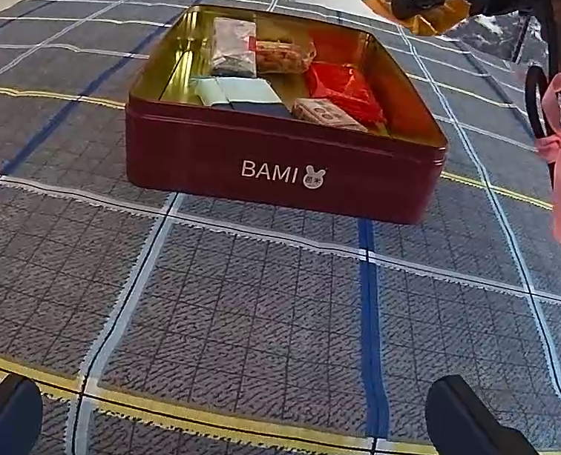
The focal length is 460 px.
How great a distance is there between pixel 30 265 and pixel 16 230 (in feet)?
0.089

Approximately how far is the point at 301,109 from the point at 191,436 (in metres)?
0.223

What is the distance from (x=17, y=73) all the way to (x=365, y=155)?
12.16 inches

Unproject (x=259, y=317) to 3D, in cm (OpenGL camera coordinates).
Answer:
(-0.9, -3.8, -18.9)

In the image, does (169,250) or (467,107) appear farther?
(467,107)

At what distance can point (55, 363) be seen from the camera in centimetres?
15.0

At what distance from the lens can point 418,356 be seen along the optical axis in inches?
7.40

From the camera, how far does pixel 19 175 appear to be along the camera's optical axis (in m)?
0.230

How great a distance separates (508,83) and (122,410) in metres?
0.660

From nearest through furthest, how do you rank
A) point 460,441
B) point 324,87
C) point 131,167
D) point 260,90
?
1. point 460,441
2. point 131,167
3. point 260,90
4. point 324,87

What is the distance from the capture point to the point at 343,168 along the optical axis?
23.6 centimetres

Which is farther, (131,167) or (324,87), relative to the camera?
(324,87)

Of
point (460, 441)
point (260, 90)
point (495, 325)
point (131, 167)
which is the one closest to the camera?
point (460, 441)

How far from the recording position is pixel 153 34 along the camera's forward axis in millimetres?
455

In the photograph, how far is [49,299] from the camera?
0.562 ft

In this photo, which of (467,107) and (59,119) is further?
(467,107)

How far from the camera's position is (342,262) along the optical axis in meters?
0.226

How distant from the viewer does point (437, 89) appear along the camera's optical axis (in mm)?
481

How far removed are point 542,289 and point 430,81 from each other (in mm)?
326

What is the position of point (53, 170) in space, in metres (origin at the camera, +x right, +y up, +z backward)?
(-0.130, 0.034, -0.239)

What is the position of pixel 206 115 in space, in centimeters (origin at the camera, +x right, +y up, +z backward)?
(-3.5, 5.5, -21.7)

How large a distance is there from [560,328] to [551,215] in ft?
0.423

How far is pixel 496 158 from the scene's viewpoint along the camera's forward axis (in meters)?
0.370
